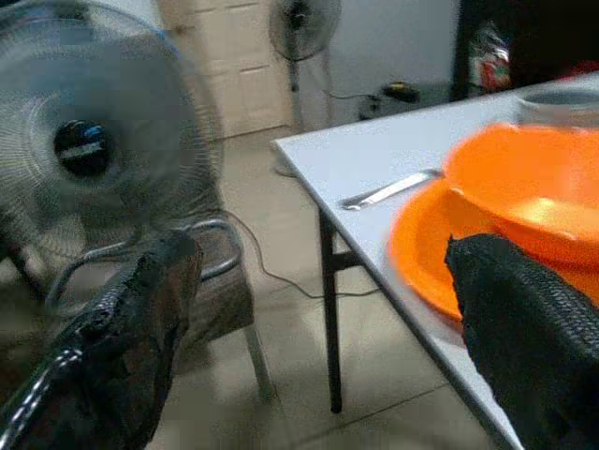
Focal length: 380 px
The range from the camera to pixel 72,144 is 64.3 cm.
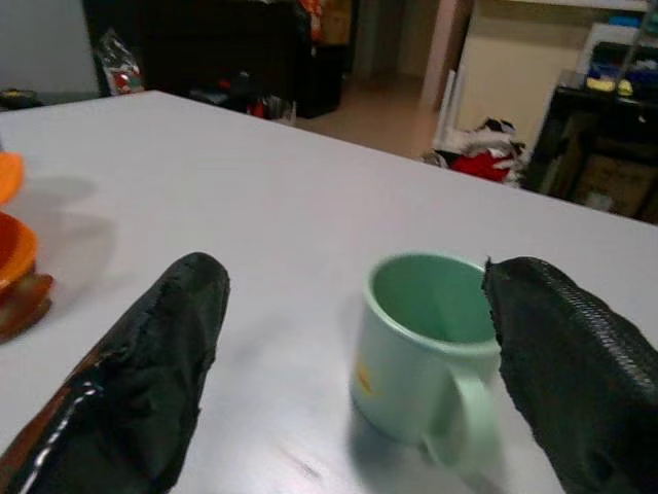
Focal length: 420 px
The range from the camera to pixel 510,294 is 8.5 cm.
